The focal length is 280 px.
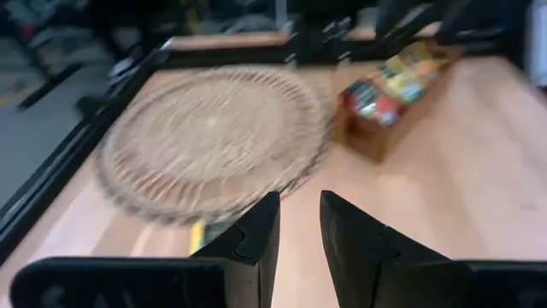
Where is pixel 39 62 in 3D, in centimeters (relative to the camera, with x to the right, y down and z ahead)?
(-217.8, -87.2, 252.5)

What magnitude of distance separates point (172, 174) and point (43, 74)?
10.122 feet

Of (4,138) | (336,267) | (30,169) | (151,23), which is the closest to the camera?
(336,267)

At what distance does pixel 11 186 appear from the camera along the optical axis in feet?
5.196

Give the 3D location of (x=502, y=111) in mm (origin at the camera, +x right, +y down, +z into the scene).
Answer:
(345, -68, 416)

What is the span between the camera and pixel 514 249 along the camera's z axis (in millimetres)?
272

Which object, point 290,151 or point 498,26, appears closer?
point 290,151

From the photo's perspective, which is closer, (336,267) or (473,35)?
(336,267)

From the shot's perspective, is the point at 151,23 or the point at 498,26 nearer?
the point at 498,26

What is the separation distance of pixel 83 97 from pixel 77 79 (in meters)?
2.555

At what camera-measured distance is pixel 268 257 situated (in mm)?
71

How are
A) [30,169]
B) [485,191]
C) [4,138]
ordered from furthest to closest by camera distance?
1. [4,138]
2. [30,169]
3. [485,191]

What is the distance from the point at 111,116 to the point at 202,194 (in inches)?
10.56

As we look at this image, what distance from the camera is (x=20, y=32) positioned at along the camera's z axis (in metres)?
2.482

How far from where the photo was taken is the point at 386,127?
1.092 feet

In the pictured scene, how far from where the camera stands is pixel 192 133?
0.440 m

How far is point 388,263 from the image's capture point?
0.062m

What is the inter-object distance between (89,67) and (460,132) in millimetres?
3203

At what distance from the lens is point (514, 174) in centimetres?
33.3

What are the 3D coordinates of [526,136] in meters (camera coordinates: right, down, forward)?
(0.344, -0.028, 0.375)

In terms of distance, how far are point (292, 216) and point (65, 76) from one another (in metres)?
3.128

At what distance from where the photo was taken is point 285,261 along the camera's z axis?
0.938 feet

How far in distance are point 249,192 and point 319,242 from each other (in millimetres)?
105
